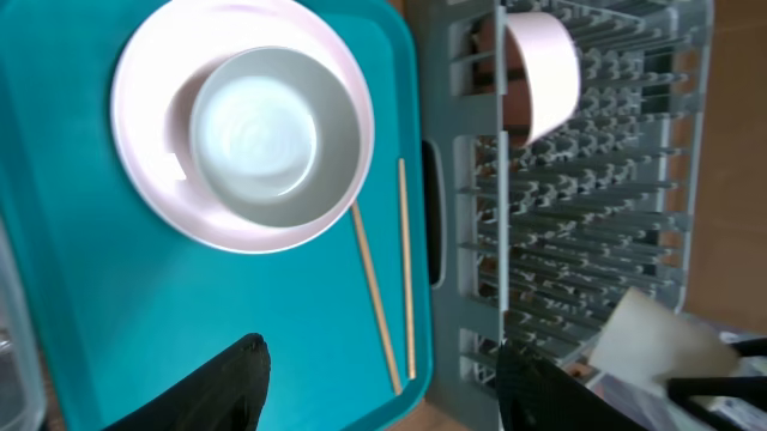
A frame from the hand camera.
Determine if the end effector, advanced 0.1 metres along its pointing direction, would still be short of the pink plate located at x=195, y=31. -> Yes
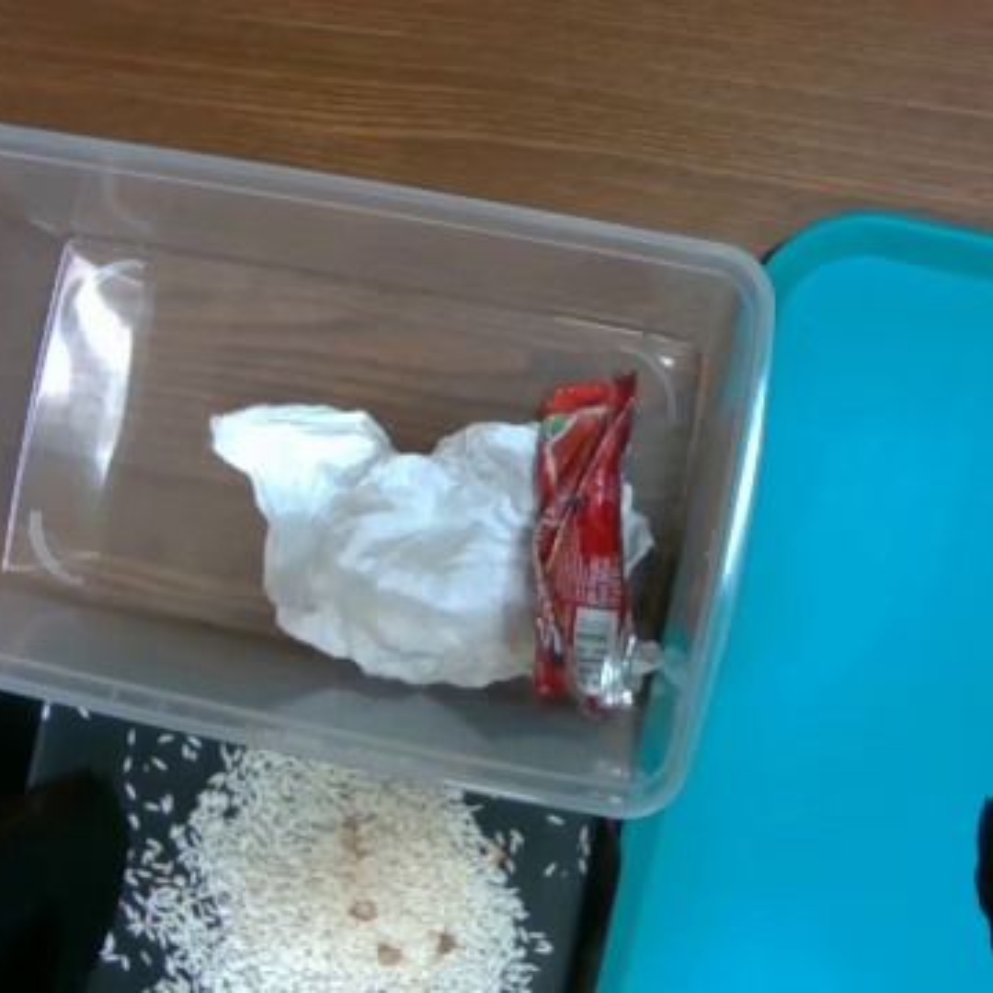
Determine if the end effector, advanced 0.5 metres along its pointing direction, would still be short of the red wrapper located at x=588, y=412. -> No
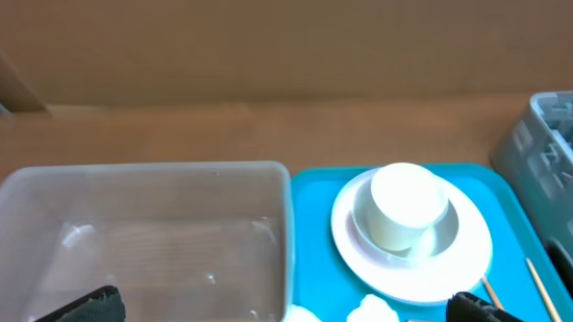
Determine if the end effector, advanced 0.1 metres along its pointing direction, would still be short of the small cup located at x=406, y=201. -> Yes
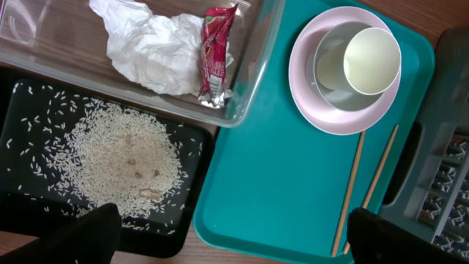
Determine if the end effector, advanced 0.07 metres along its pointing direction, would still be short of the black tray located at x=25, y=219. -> Yes
